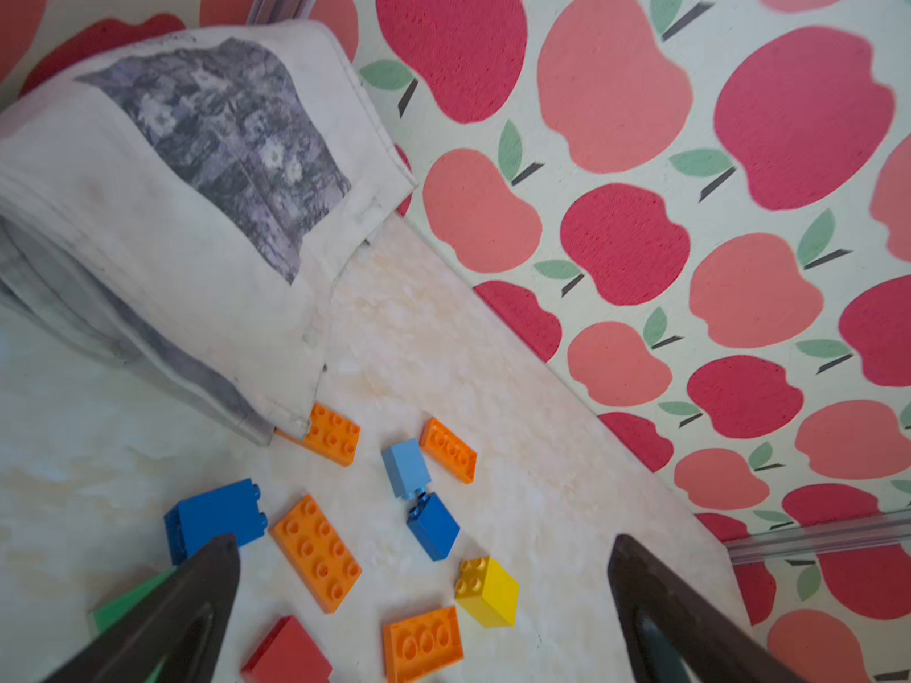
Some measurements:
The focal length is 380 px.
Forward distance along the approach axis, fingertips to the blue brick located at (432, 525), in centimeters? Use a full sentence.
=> The approach-axis offset between the TCP and the blue brick located at (432, 525) is 15.4 cm.
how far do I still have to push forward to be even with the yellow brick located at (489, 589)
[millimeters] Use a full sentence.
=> For the fingertips to be even with the yellow brick located at (489, 589), the arm must advance 124 mm.
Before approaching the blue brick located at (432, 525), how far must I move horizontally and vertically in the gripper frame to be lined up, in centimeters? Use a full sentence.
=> To line the gripper up with the blue brick located at (432, 525) in its own frame, it should move 0.8 cm right and 18.8 cm down.
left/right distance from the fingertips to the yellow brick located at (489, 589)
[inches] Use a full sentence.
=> The left/right displacement of the yellow brick located at (489, 589) relative to the tool tip is 2.1 in right.
